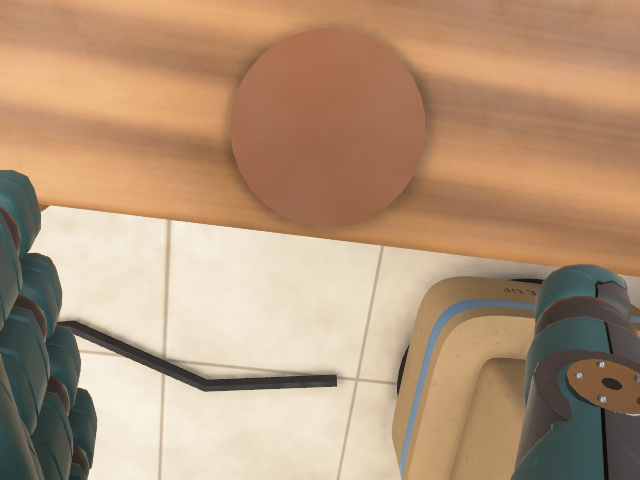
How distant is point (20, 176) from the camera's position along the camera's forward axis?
0.147 meters

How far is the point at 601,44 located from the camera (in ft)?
0.719

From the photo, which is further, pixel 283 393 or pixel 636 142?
pixel 283 393

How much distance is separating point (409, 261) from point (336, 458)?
1.819 ft

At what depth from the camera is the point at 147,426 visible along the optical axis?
118.1 centimetres

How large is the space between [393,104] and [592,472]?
0.555 feet

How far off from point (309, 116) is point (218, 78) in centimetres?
4.4

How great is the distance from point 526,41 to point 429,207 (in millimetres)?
86

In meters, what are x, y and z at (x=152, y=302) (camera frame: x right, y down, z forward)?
(-0.368, 0.137, 1.071)

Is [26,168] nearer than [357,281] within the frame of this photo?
Yes

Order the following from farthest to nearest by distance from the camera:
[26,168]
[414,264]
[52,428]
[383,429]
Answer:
1. [383,429]
2. [414,264]
3. [26,168]
4. [52,428]

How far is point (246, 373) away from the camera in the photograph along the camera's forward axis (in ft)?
3.732

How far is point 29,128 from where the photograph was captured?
22.5cm

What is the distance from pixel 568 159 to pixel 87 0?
23.1 centimetres

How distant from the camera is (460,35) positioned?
0.710ft

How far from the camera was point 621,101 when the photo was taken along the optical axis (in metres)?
0.228

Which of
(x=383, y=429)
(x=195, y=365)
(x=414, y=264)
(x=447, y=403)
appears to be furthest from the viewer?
(x=383, y=429)

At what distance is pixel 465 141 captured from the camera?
0.232 meters

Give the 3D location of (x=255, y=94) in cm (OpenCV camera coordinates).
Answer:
(-2.9, -6.5, 21.8)

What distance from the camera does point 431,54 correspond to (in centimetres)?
21.9

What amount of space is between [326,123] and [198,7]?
7.4cm

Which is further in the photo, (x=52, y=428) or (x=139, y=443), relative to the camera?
(x=139, y=443)

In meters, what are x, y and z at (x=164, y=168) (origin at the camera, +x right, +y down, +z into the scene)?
(-0.074, -0.034, 0.233)
